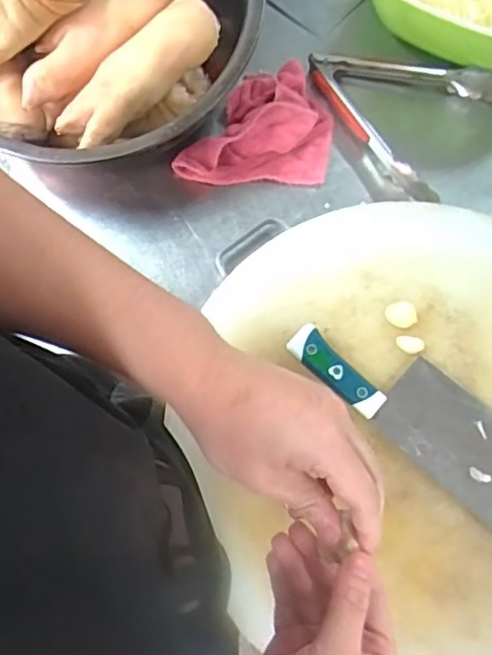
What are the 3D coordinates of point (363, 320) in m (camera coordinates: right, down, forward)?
(0.114, -0.006, 0.580)

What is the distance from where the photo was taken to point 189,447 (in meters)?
0.56

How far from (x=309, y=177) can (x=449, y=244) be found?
0.547ft

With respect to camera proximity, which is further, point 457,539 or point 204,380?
point 457,539

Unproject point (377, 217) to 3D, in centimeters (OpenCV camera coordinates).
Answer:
(13.2, -11.1, 60.2)

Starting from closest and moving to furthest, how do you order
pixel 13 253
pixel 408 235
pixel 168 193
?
pixel 13 253 → pixel 408 235 → pixel 168 193

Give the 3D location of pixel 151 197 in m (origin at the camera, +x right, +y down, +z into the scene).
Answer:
(-0.106, -0.145, 0.660)

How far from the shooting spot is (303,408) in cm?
32.3

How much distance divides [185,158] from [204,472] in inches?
13.24

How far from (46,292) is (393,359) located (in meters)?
0.36

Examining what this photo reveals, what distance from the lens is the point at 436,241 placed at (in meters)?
0.60

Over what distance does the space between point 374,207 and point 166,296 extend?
335 millimetres

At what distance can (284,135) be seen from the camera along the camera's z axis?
64.2cm

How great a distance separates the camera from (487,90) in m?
0.67

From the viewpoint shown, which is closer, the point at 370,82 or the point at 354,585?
the point at 354,585

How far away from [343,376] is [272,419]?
236mm

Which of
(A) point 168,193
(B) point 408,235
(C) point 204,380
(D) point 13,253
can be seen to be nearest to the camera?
(D) point 13,253

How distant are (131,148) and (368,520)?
1.294 ft

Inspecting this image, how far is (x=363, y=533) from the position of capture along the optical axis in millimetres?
336

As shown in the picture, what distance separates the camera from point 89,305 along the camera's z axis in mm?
316

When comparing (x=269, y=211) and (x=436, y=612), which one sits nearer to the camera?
(x=436, y=612)

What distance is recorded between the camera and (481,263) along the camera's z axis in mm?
595

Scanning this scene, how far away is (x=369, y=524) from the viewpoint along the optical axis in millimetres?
333
